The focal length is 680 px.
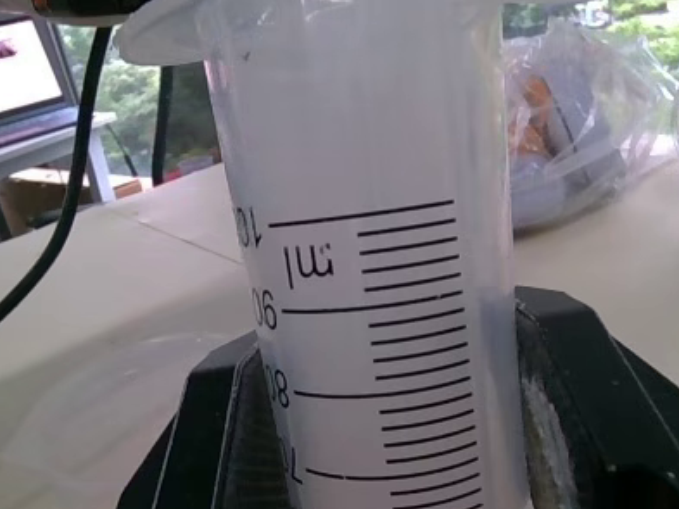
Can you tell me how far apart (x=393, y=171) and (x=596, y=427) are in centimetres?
3.2

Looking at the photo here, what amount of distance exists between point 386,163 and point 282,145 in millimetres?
12

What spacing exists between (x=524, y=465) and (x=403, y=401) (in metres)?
0.022

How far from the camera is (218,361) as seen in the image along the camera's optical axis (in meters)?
0.085

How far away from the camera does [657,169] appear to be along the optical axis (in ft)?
1.765

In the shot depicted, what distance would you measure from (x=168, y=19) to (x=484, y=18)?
3.6 centimetres

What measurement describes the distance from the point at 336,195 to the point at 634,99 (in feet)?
1.515

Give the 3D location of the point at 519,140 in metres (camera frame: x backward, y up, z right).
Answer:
(-0.461, 0.075, 0.118)

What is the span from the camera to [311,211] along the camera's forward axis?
7.4cm

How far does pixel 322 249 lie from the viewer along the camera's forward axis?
0.074m

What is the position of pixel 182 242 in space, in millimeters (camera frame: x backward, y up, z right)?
(-590, 10, -136)

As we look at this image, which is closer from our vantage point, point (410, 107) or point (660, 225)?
point (410, 107)

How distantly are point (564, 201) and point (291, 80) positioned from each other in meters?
0.427

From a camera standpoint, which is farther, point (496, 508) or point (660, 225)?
point (660, 225)

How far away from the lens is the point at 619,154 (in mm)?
487

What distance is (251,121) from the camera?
0.254 feet

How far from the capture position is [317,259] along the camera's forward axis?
75mm

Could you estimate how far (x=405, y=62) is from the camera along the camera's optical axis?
0.073 metres

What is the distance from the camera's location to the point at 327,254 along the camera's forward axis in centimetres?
7.4

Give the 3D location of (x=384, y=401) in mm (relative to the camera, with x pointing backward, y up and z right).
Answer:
(-75, -16, 5)
